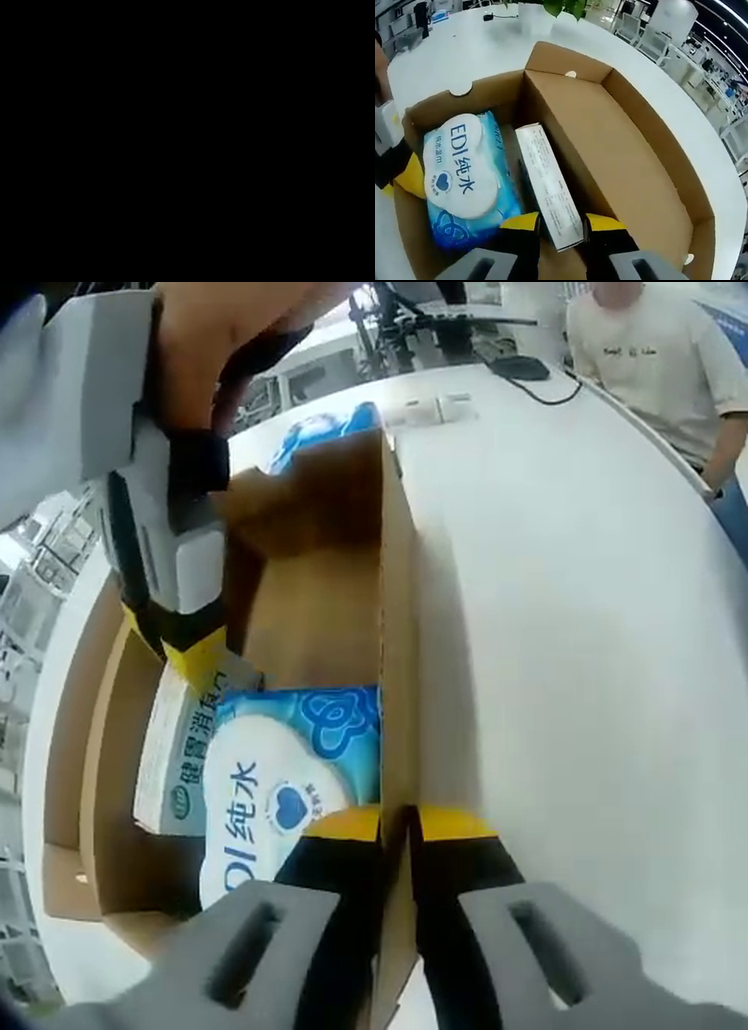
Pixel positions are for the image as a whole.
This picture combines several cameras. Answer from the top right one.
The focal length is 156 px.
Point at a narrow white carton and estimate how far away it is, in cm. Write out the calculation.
Location: (547, 183)
Edges: (534, 192), (564, 180)
Span in pixels = √((564 - 534)² + (192 - 180)²) = 32 px
Actual span ≈ 2.7 cm
Distance from the camera = focal length · actual span / span in pixels = 156 · 2.7 / 32 = 13.2 cm
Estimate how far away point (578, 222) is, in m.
0.113
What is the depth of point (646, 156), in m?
0.173
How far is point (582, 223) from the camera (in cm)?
11.2
